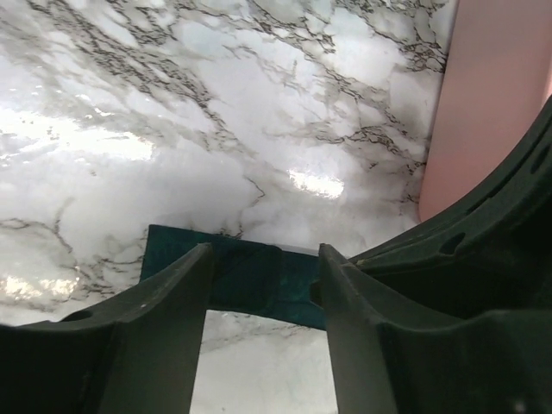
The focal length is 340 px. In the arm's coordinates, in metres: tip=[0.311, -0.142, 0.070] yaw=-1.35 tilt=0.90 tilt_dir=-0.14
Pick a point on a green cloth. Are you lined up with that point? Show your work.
Green cloth: pixel (261, 279)
Where the gripper would land if it went straight down: (231, 238)
Offset right in the image ≈ 0.017 m
Offset up in the image ≈ -0.024 m
Image right, in the arm's axes = (cos(yaw), sin(yaw)) = (cos(-1.35), sin(-1.35)) = (0.219, -0.976)
Image up, in the arm's axes = (-sin(yaw), cos(yaw)) = (0.976, 0.219)
Move = offset right × image right + offset up × image up = 0.017 × (0.219, -0.976) + (-0.024) × (0.976, 0.219) = (-0.020, -0.022) m
Goal = tip + move = (0.311, -0.142) + (-0.020, -0.022) = (0.291, -0.164) m
Distance to move = √((-0.020)² + (-0.022)²) = 0.030 m
Lined up (within 0.02 m)? 0.030 ≥ 0.02, so no
